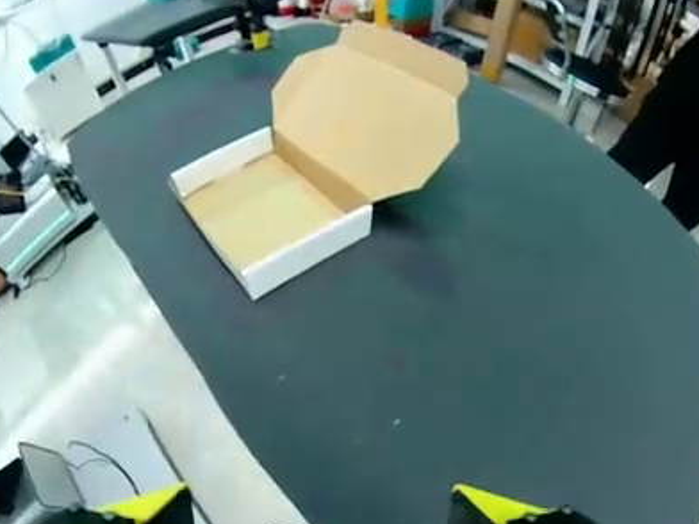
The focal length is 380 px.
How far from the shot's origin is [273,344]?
12.69 inches

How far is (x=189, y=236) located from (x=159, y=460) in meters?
0.768

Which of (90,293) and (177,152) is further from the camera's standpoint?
(90,293)

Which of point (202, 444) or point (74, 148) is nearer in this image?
point (74, 148)

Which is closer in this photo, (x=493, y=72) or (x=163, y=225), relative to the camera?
(x=163, y=225)

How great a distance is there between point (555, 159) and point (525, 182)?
0.110m

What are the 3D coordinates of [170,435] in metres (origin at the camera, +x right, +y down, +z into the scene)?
(-0.535, 0.498, 0.929)

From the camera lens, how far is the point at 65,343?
114.3cm

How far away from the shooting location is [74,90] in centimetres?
201.2

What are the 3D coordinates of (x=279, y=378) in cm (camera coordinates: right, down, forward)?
(-6.0, 9.9, 30.4)

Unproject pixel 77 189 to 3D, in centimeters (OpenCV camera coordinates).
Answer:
(-131.1, -44.5, 148.4)

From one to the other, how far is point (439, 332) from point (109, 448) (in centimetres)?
102.7

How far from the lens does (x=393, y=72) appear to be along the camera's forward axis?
1.228ft

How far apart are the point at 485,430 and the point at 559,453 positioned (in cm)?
7.7

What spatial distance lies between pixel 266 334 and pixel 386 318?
110 millimetres

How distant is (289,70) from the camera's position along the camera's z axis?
0.446 metres

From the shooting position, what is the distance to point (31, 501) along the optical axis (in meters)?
0.528

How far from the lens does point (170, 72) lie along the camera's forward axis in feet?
2.408

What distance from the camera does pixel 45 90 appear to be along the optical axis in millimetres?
1818

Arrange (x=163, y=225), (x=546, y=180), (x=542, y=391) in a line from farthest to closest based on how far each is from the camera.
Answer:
(x=546, y=180) → (x=163, y=225) → (x=542, y=391)

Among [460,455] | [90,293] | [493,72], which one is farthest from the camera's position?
[493,72]

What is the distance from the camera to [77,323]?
1.195 m

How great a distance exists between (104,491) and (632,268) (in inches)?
50.70
